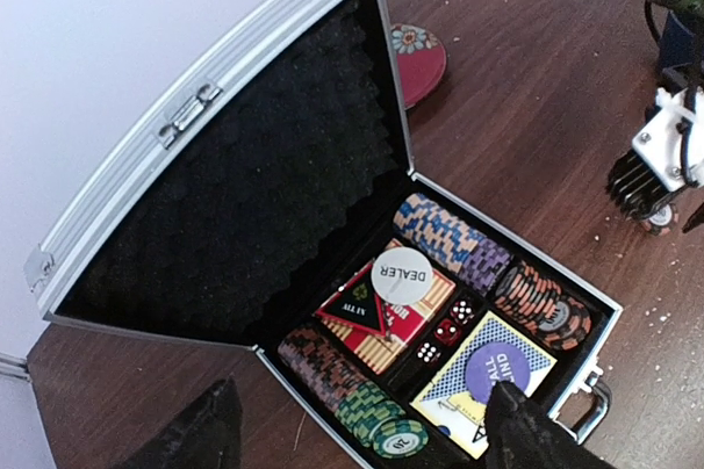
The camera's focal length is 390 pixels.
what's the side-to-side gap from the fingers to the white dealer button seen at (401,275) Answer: 30 millimetres right or so.
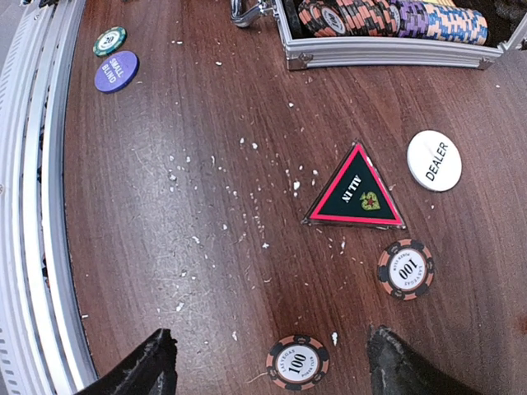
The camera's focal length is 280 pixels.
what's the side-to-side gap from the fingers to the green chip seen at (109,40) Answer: 166 millimetres left or so.
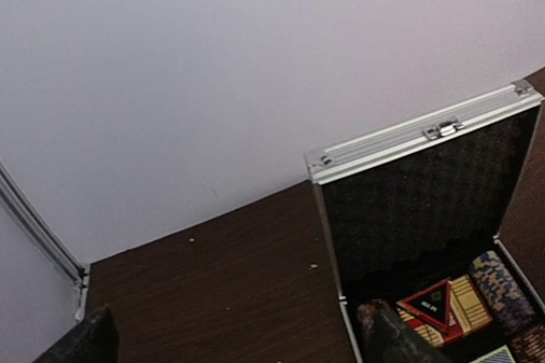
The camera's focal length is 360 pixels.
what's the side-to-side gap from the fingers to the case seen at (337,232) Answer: 81 millimetres right or so.
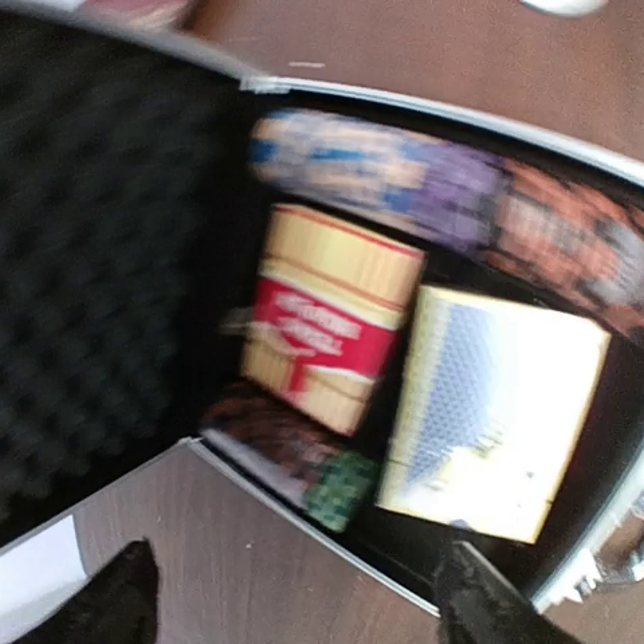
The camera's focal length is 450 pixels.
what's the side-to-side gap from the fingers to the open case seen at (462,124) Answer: 61 millimetres right or so.
